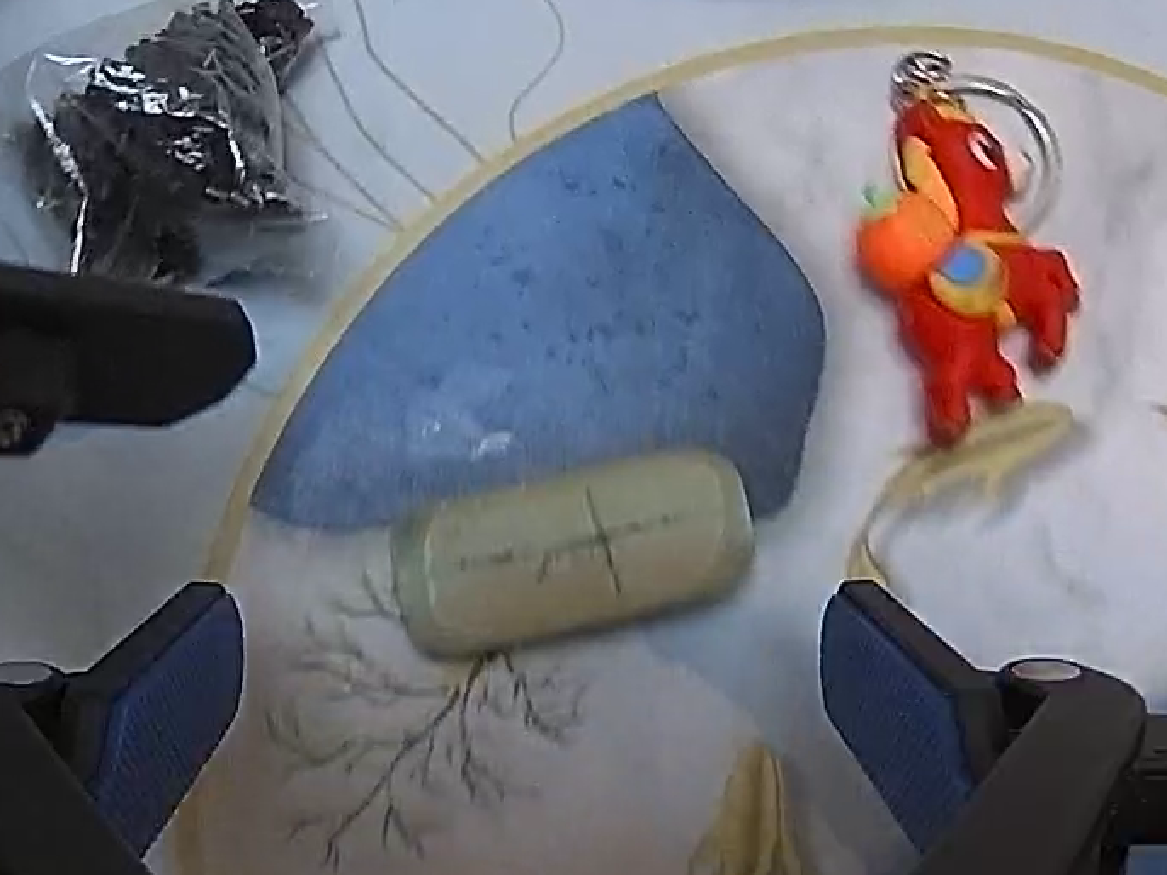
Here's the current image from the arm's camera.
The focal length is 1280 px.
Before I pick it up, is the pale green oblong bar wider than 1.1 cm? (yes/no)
yes

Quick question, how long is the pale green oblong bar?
roughly 5.2 cm

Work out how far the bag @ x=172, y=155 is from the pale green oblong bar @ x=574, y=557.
roughly 8.2 cm

